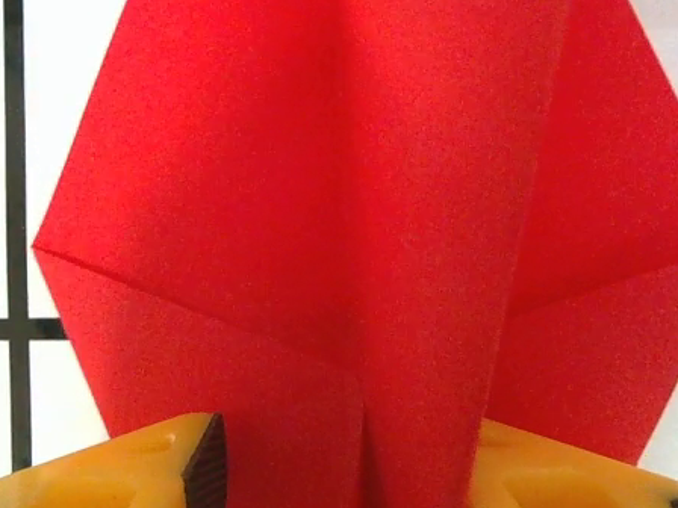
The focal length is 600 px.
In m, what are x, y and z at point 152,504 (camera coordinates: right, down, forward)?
(-0.020, 0.027, 0.065)

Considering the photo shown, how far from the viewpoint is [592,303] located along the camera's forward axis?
95 mm

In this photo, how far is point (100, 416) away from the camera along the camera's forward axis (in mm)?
98

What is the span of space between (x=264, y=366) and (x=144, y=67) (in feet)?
0.170

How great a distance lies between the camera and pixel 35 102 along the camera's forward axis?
0.102 m

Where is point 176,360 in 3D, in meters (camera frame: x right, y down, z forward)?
(-0.026, 0.017, 0.095)

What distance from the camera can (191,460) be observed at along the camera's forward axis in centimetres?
7.6

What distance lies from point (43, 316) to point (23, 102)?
0.127 ft

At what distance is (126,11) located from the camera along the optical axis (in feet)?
0.303

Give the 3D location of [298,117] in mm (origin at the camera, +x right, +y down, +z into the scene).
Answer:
(-6, -21, 93)

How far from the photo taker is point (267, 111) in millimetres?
93

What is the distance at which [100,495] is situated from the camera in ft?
0.233

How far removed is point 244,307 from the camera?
0.094m

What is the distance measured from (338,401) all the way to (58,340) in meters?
0.051

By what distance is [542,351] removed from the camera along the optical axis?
9.6 cm

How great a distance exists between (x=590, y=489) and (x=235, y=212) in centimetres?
6.1

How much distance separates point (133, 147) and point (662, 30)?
87 mm

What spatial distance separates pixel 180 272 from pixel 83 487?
35 millimetres
